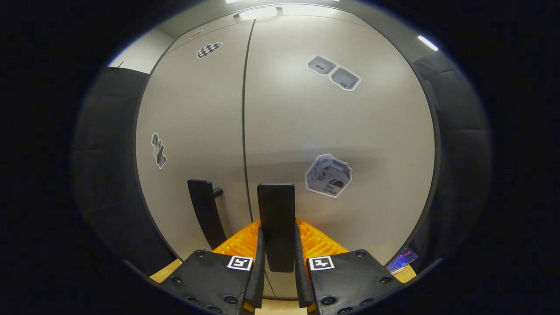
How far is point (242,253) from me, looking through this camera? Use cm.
8.1 centimetres.
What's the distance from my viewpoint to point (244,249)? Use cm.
8.7 centimetres.
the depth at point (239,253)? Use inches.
3.2 inches.
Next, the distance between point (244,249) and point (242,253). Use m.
0.006 metres.
